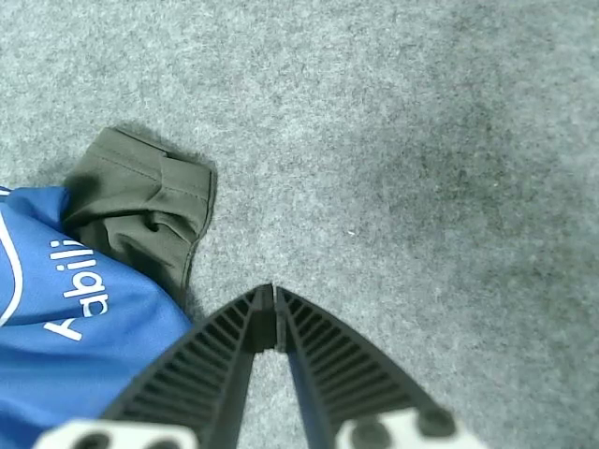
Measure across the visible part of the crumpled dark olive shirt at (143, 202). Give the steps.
Actual size ≈ 8.3 cm
Opposite edges: (79, 161), (200, 239)
Size in the image = sqrt((200 - 79)^2 + (239 - 161)^2) = 144 px
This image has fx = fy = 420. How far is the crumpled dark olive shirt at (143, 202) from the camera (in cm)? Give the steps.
Depth = focal length * actual size / size in the image = 420 * 8.3 / 144 = 24.2 cm
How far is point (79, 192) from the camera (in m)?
0.238
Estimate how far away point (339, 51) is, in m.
0.227
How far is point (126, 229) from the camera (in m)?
0.220
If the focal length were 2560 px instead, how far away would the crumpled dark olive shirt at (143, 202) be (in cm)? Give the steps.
Depth = focal length * actual size / size in the image = 2560 * 8.3 / 144 = 147.6 cm
